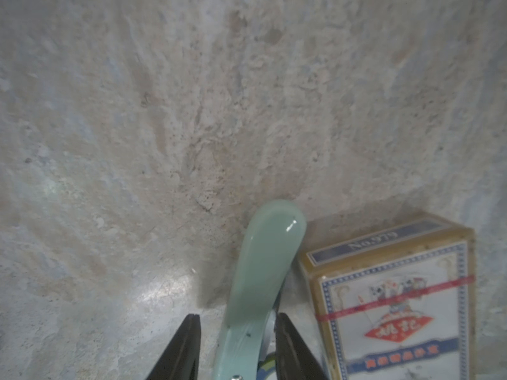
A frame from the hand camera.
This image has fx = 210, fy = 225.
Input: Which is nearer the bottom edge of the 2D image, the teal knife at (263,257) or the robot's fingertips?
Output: the robot's fingertips
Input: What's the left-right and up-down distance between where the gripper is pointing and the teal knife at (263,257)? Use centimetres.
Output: 1.0 right and 2.9 up
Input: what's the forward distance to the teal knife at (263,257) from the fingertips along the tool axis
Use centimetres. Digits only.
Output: 0.7
